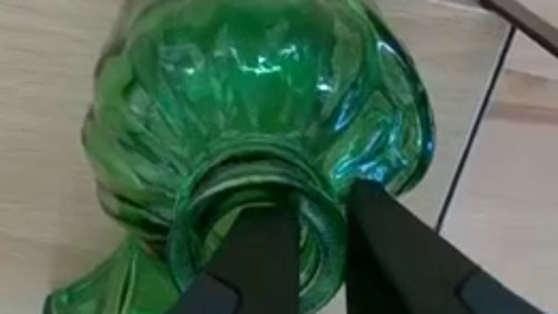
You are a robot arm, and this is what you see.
| nearer item, the green vase at (255, 133) vs point (514, 169) | The green vase at (255, 133). |
| point (321, 135) distance to camera | 0.110 m. |
| distance from camera to point (392, 92) | 0.117 m. |
| lens-to-point (84, 9) distance | 0.156 m. |
| point (317, 137) camera depth | 0.110 m. |
| 3D dist point (522, 52) to point (317, 137) | 0.138 m. |
